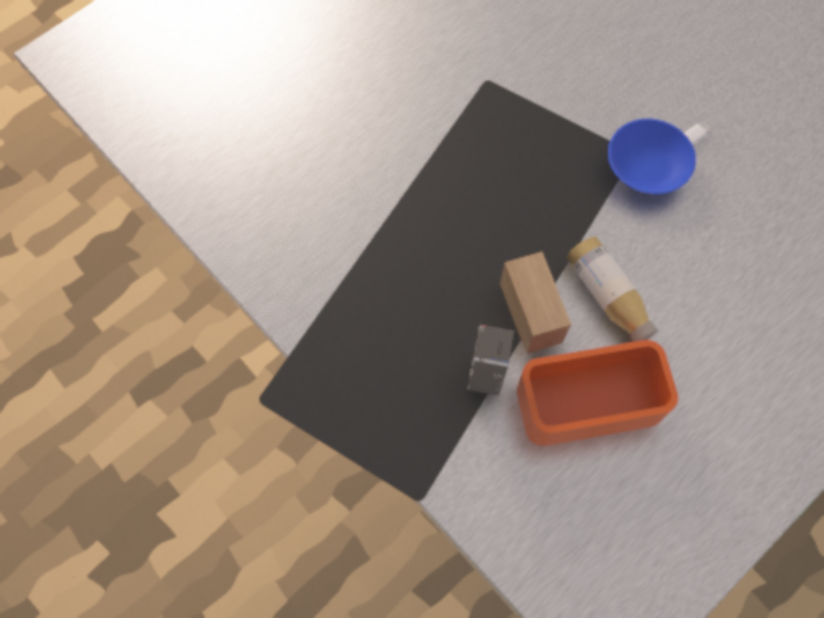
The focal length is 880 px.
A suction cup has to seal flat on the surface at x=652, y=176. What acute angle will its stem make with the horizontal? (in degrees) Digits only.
88
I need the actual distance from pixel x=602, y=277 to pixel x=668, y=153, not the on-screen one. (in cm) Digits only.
22.2
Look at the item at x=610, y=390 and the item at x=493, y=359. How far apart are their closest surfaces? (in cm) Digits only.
1.8
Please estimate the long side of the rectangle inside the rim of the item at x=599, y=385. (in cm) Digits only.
14.6
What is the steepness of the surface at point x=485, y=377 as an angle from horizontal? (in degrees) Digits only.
90
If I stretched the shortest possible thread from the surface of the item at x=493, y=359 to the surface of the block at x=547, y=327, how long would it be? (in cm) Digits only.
2.8
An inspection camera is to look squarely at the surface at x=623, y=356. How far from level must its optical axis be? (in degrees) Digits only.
3
